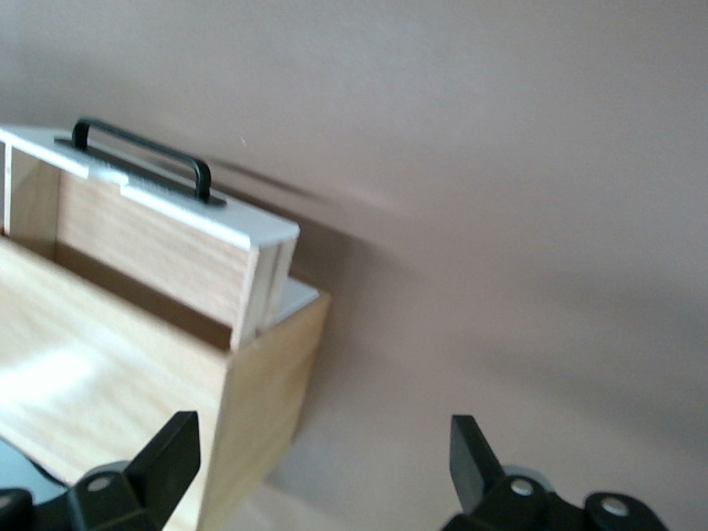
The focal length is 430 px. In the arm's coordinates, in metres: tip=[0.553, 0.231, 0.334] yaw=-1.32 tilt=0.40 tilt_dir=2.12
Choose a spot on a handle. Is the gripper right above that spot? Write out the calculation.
Handle: pixel (80, 135)
Where the gripper would land: (460, 254)
Error right in the image ≈ -0.354 m
Error up in the image ≈ 0.129 m
Image right, in the arm's axes = (cos(yaw), sin(yaw)) = (cos(-1.32), sin(-1.32)) = (0.248, -0.969)
Image up, in the arm's axes = (-sin(yaw), cos(yaw)) = (0.969, 0.248)
Move = error right × image right + error up × image up = -0.354 × (0.248, -0.969) + 0.129 × (0.969, 0.248) = (0.037, 0.375) m
Target = tip + move = (0.553, 0.231) + (0.037, 0.375) = (0.590, 0.606) m
Length of the move = √(0.037² + 0.375²) = 0.377 m
Lined up (within 0.02 m)? 0.377 ≥ 0.02, so no
